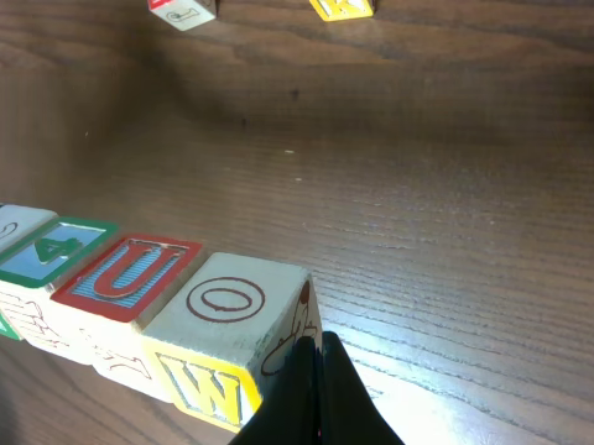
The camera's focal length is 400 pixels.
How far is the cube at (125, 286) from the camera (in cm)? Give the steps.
Real span ≈ 4.0 cm
Edges: (104, 376), (138, 234)
Span in the image = √((138 − 104)² + (376 − 234)²) = 146 px
Distance = focal length × real span ÷ span in the image = 400 × 4.0 ÷ 146 = 11.0 cm
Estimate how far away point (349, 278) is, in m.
0.22
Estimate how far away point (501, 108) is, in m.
0.20
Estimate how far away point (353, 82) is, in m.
0.22
